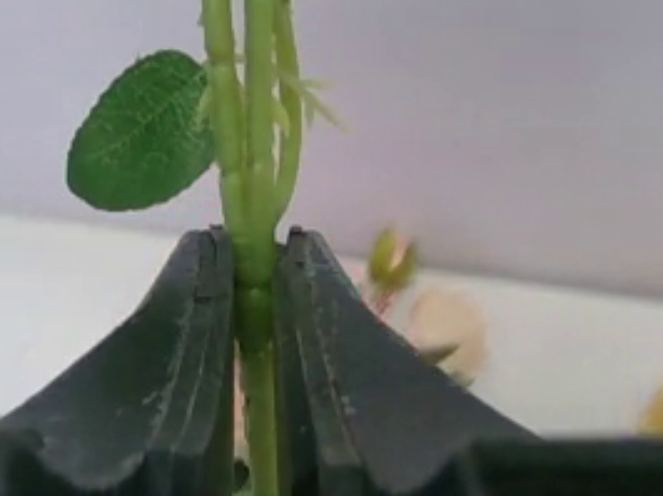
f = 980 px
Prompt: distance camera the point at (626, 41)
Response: around 17.9 inches

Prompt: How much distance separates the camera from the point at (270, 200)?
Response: around 5.2 inches

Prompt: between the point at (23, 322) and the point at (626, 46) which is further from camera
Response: the point at (23, 322)

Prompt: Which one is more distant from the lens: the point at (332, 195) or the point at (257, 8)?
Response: the point at (332, 195)

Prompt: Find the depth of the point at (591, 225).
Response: around 21.5 inches

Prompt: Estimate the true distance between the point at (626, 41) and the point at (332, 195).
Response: around 8.1 inches

